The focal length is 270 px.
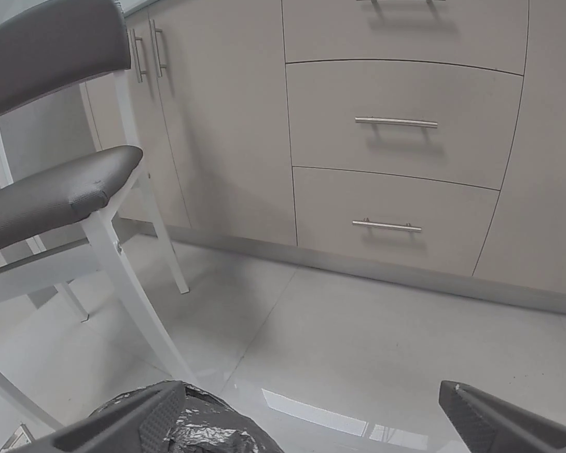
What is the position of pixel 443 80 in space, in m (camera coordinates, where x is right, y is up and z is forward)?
(0.277, 0.265, 0.400)

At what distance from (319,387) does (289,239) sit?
38.5 cm

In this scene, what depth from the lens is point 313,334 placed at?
59.3 cm

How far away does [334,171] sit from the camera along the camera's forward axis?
1.901 feet

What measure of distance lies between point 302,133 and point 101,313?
75.9 centimetres

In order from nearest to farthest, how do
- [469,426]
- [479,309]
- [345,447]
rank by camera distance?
1. [469,426]
2. [345,447]
3. [479,309]

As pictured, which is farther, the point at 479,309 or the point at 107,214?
the point at 479,309

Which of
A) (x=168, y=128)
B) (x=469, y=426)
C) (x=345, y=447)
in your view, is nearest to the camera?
(x=469, y=426)

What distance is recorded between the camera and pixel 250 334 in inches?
24.13

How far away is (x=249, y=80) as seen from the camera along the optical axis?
559mm

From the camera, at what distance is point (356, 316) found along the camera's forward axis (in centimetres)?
62.9

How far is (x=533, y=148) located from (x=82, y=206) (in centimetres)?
68.3

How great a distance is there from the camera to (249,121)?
607 millimetres

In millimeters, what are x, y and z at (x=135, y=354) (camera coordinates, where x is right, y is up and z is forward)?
(-369, -305, 572)

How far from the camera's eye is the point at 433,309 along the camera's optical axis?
2.012ft

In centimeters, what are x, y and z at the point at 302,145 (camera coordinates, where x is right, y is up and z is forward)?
(4.1, 17.8, 58.4)

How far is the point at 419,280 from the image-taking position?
2.222 feet

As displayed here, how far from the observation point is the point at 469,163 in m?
0.444

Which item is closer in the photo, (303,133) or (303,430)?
(303,430)

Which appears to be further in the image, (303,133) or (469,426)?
(303,133)

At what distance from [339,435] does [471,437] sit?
1.449ft

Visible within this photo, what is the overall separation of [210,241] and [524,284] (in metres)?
0.971

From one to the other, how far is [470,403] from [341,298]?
653mm
